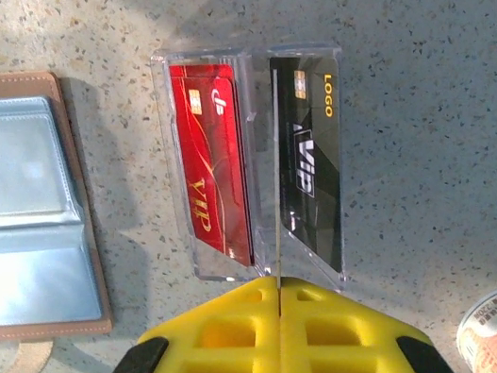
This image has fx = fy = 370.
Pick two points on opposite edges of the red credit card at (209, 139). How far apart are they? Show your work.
Real size ~ 9.0 cm
Opposite edges: (200, 65), (224, 253)
Size in the image = sqrt((224 - 200)**2 + (253 - 65)**2) = 190 px
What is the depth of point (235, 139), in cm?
15.1
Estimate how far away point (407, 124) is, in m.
0.20
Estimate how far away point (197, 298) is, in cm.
23.1
